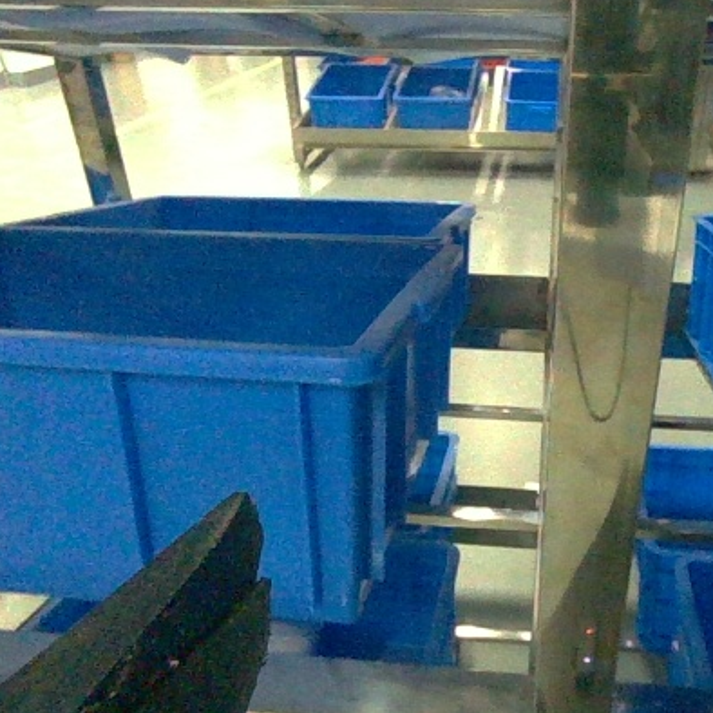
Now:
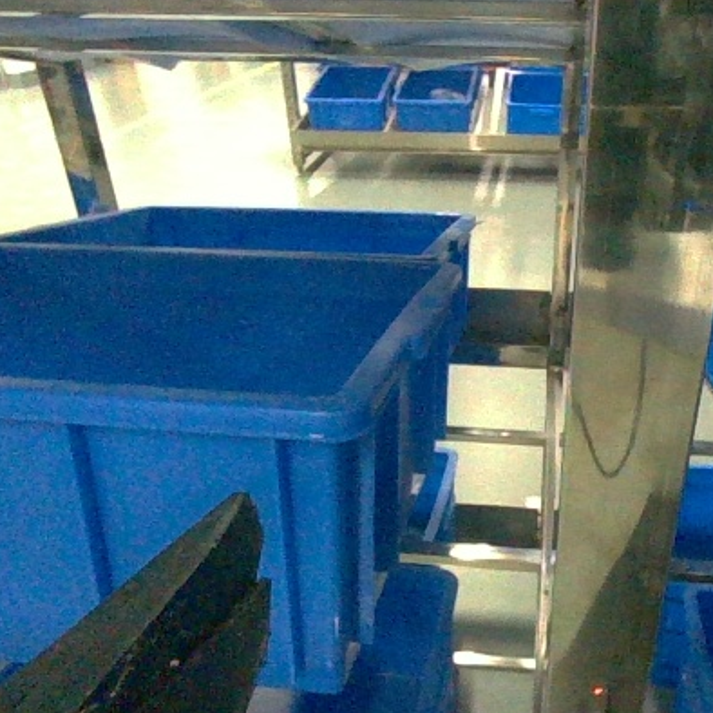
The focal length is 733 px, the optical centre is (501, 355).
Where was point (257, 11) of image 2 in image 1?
[274, 5]
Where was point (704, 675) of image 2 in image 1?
[695, 640]
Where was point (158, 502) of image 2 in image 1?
[191, 445]
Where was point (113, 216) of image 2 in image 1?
[127, 204]
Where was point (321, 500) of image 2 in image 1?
[338, 442]
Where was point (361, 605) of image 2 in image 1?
[373, 543]
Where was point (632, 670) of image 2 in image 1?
[615, 576]
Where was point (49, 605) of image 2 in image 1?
[91, 542]
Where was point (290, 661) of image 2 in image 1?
[309, 592]
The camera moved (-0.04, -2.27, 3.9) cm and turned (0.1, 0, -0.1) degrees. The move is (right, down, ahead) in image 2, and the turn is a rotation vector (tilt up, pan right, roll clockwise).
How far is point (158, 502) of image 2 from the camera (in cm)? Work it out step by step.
Match in image 1: (191, 445)
Lens distortion: small
Without the rotation = (191, 445) rotated by (-0.1, 0, 0.1) degrees = (191, 446)
Disparity in y = 446 − 502 = -56 px
Pixels from centre = 446 − 355 = 91 px
Depth = (focal length × move down − pixels from centre × move ahead) ÷ disparity = (733 × (-2.27) − 91 × 3.9) ÷ (-56) = (-1663.91 − 354.9) ÷ (-56) = -2018.81 ÷ (-56) = 36.1 cm
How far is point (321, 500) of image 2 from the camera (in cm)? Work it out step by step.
Match in image 1: (338, 442)
Lens distortion: small
Without the rotation = (338, 442) rotated by (-0.1, 0, 0.1) degrees = (338, 443)
Disparity in y = 443 − 500 = -57 px
Pixels from centre = 443 − 355 = 88 px
Depth = (focal length × move down − pixels from centre × move ahead) ÷ disparity = (733 × (-2.27) − 88 × 3.9) ÷ (-57) = (-1663.91 − 343.2) ÷ (-57) = -2007.11 ÷ (-57) = 35.2 cm
